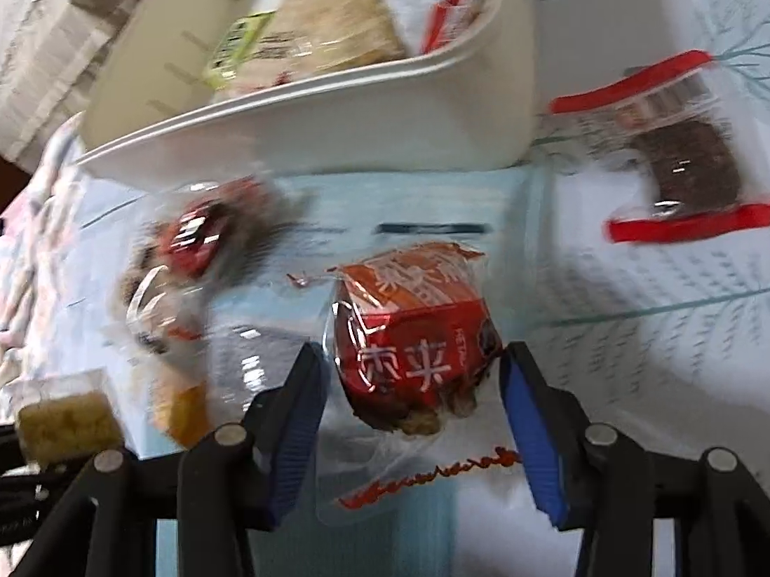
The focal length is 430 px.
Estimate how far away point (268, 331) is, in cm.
15.7
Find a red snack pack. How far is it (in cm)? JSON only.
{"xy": [413, 340], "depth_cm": 10.1}
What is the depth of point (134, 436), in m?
0.244
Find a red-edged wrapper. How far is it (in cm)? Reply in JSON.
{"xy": [686, 165], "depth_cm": 13.5}
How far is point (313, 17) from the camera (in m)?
0.229
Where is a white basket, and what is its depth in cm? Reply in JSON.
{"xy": [413, 109], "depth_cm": 13.0}
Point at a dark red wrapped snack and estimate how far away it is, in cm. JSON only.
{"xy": [203, 242], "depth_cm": 15.9}
